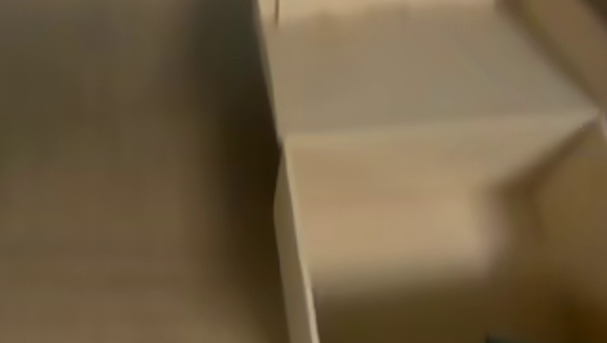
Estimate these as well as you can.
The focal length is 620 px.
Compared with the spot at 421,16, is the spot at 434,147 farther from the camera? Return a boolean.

False

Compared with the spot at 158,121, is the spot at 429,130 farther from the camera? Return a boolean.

False

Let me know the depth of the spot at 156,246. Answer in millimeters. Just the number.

446

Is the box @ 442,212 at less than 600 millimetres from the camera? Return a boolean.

True

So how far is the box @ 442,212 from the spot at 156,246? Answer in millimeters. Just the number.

210

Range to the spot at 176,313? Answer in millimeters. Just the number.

428

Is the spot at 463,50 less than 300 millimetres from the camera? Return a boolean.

False

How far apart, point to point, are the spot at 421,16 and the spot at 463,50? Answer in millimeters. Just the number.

48

